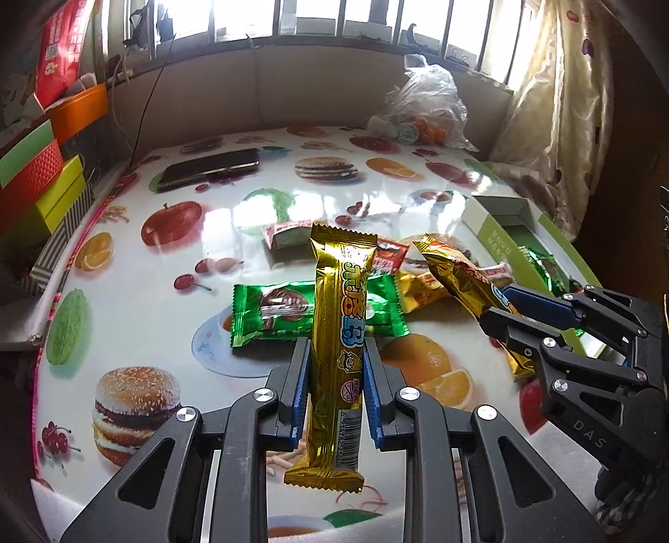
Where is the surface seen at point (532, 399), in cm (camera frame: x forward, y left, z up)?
(15.3, -17.1, -10.2)

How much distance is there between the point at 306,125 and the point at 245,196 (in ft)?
1.05

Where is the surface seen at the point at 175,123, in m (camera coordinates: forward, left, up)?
(0.398, 0.337, 0.338)

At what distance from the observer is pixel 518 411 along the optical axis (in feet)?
0.48

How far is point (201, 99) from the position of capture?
0.39 metres

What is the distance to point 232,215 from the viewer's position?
0.873 feet

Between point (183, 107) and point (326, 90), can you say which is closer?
point (183, 107)

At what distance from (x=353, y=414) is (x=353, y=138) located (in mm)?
493

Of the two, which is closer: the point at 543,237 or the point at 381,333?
the point at 381,333

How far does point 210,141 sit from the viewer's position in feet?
1.38

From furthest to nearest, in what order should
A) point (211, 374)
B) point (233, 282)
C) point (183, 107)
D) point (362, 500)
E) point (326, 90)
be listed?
point (326, 90) > point (183, 107) > point (233, 282) > point (211, 374) > point (362, 500)

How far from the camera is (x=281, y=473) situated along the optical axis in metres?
0.12

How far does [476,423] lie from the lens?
0.197ft

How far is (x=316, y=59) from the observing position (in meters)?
0.40

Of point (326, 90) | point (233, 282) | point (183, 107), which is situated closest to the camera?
point (233, 282)

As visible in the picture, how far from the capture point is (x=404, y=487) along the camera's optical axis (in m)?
0.12

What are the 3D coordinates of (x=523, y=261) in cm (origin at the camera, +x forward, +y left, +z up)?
(21.2, -19.7, 2.0)

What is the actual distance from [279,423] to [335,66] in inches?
24.51

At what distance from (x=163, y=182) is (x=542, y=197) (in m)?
0.89

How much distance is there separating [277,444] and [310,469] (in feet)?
0.12

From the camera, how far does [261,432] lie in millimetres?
65

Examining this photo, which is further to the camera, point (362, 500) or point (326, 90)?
point (326, 90)

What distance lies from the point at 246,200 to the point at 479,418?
0.30m
